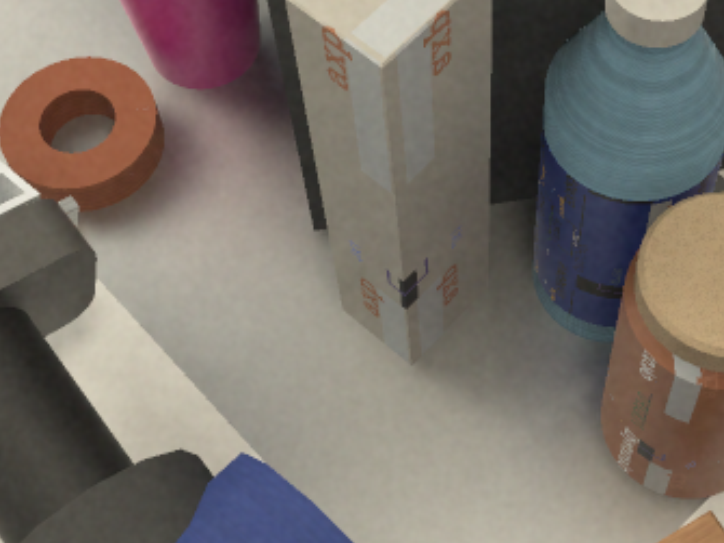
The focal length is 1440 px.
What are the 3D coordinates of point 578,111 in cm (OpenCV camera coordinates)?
(6.8, -5.1, 45.0)

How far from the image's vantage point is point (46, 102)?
61.4cm

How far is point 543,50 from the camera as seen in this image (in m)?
0.506

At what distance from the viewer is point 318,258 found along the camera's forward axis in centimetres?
59.2

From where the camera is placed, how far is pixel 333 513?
542 mm

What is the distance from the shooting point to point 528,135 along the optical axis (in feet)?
1.818

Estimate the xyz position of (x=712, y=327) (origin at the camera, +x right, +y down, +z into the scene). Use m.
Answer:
(0.105, 0.017, 0.426)

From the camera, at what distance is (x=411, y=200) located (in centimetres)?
46.2

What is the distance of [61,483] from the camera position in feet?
1.502

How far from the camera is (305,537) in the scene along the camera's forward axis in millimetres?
423

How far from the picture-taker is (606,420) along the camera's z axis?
53.0 cm

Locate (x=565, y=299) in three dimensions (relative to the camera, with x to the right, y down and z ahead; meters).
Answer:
(0.078, 0.011, 0.548)
